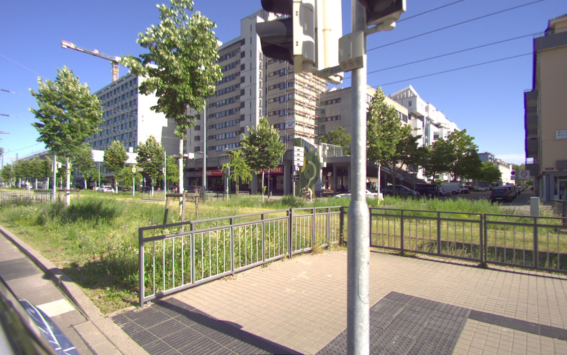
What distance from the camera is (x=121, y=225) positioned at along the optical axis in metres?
9.61

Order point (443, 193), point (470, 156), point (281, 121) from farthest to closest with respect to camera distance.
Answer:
point (470, 156), point (281, 121), point (443, 193)

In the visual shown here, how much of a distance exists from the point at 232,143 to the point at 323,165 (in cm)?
3662

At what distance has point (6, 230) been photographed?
29.4 feet

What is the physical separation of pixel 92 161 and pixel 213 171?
70.3 ft

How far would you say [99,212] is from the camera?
10.9 metres

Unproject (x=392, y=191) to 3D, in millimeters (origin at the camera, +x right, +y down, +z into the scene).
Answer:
(14499, 1876, 37525)

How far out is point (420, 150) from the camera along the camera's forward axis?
3698 cm

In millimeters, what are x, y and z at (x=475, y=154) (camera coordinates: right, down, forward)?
(42410, -4636, 63635)

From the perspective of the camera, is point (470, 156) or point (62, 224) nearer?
point (62, 224)

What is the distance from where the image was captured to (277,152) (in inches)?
852

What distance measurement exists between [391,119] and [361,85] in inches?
597

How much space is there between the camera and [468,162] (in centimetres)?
6501

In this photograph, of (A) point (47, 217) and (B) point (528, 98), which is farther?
(B) point (528, 98)

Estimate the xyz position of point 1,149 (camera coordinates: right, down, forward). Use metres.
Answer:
(-29.03, -2.69, 30.75)

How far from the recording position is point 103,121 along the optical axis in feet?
46.2

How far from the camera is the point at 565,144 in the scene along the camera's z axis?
26437 millimetres

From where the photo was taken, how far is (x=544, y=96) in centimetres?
2745

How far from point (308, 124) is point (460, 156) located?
32941 mm

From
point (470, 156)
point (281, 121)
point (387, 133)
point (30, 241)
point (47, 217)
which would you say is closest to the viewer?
point (30, 241)

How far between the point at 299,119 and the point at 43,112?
5127 centimetres

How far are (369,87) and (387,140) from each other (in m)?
14.9

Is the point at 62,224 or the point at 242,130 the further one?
the point at 242,130
